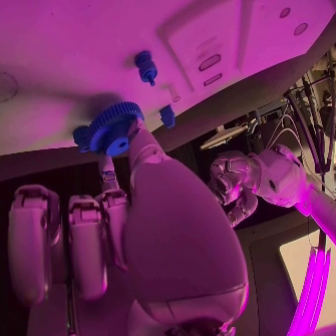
With the point at (72, 112) as zero, what's the depth of the point at (149, 116)?
=> 0.103 m.
Which one is more distant from the lens: the peg at (146, 67) or the point at (245, 239)?
=> The point at (245, 239).
Please compute the straight-line distance between the point at (236, 72) and the peg at (146, 67).
=> 0.141 m.
Which is nearest the camera out of the point at (258, 221) and the point at (236, 72)?
=> The point at (236, 72).
Please tell me the depth of the point at (106, 45) as seen from the camera.
=> 0.069 m.
